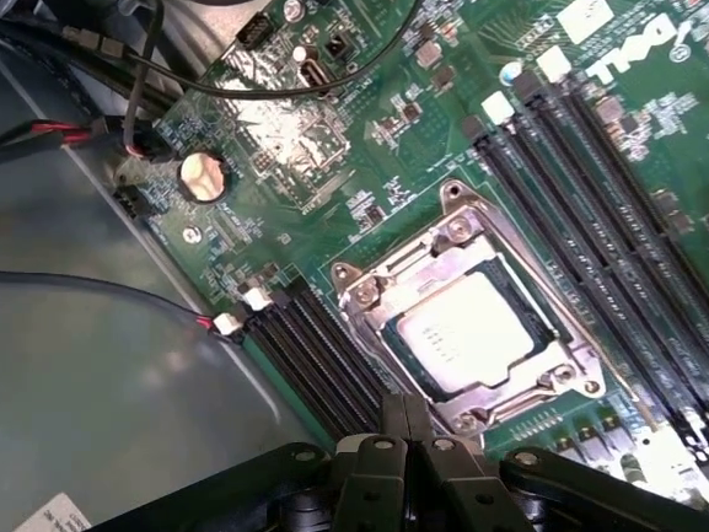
| the cpu seen at column 474, row 333 camera range | 188 millimeters |
| the green motherboard seen at column 391, row 116 camera range | 181 millimeters |
| the point at column 660, row 280 camera range | 168 millimeters |
| the point at column 368, row 241 camera range | 198 millimeters |
| the point at column 418, row 111 camera range | 178 millimeters |
